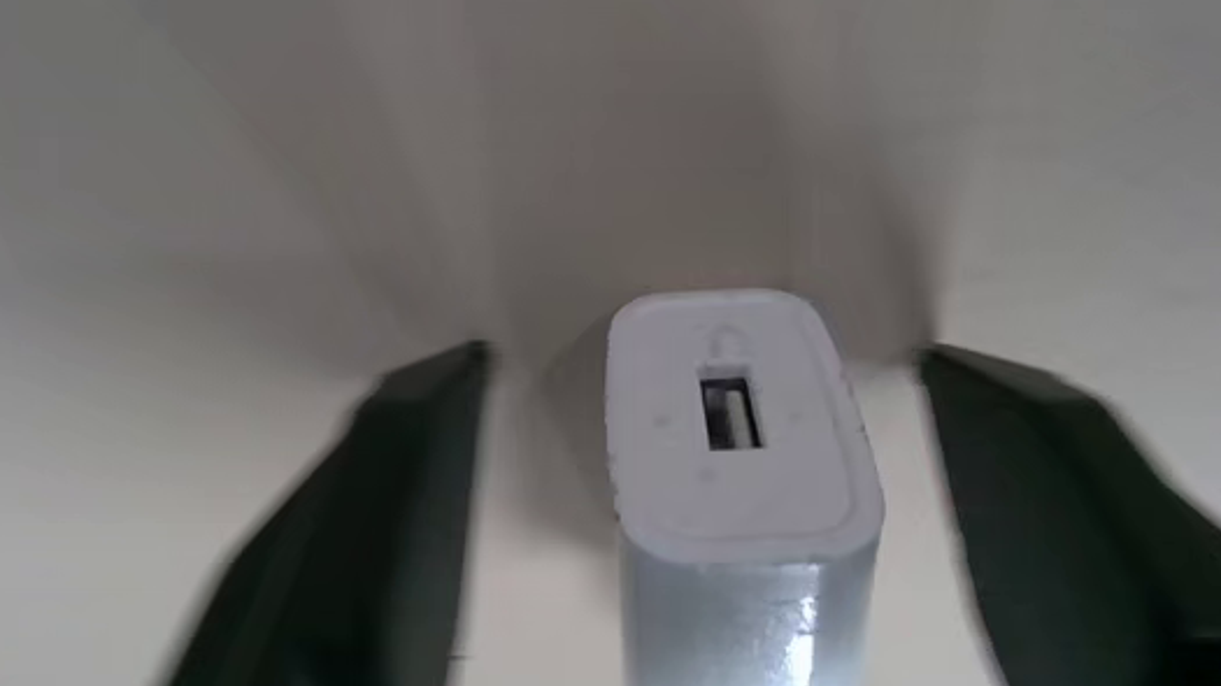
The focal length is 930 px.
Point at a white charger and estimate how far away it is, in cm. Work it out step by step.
Pixel: (738, 536)
Edges: (622, 577), (875, 558)
Size in pixels = sqrt((875 - 622)^2 + (577 - 558)^2) = 254 px
True size: about 2.2 cm
Depth = focal length * true size / size in pixels = 930 * 2.2 / 254 = 8.1 cm
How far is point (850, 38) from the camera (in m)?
0.083
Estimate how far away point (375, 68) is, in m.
0.083
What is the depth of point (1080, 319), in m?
0.104
